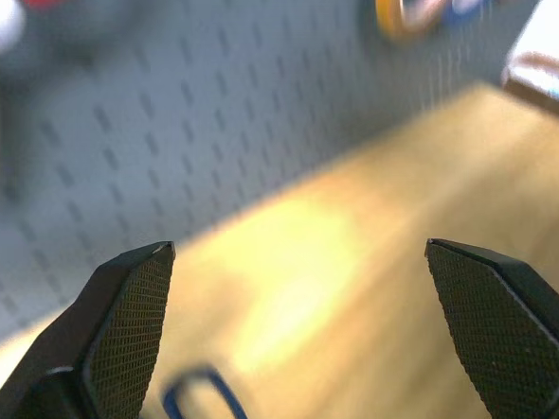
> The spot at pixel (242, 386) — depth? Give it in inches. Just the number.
8.9
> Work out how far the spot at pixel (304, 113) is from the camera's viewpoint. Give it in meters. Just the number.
0.299
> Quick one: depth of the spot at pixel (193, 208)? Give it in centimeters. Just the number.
27.6
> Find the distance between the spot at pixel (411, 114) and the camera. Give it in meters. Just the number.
0.458
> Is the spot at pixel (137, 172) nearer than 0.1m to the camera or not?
no
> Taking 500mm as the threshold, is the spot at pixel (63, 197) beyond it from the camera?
no
